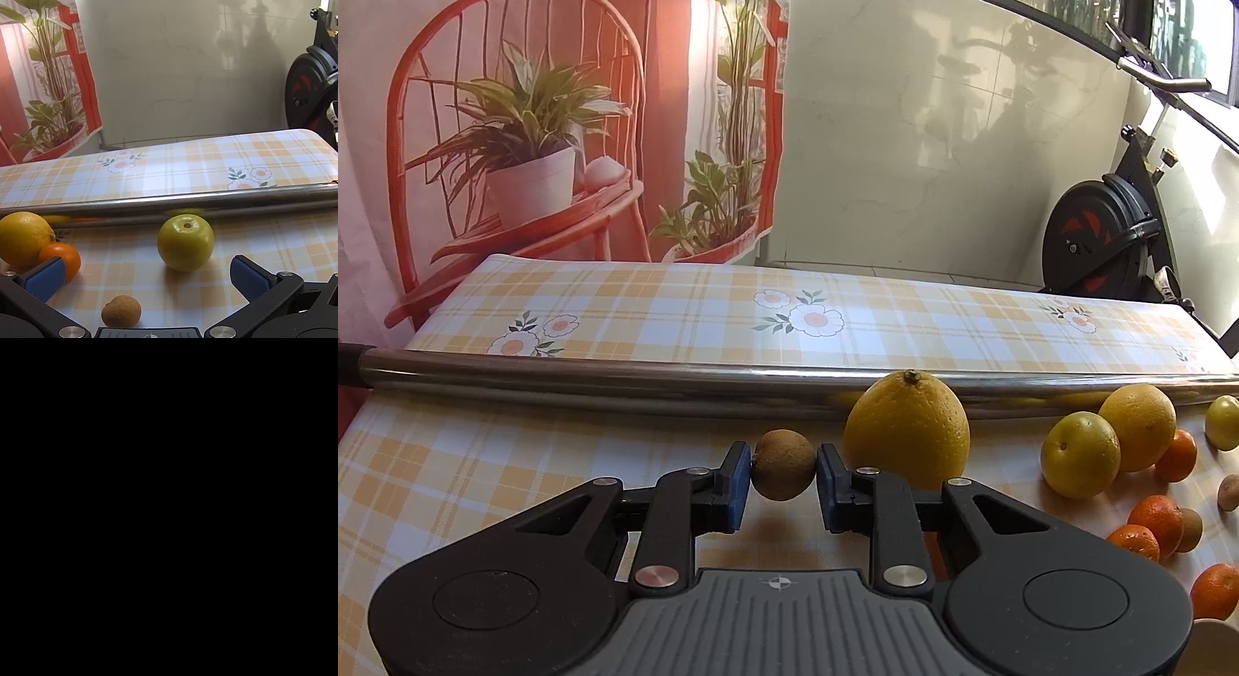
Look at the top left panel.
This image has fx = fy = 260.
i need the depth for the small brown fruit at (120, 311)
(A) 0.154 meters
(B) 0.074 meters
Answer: A
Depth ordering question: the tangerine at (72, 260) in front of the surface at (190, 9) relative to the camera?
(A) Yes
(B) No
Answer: A
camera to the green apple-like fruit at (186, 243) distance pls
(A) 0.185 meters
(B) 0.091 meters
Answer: A
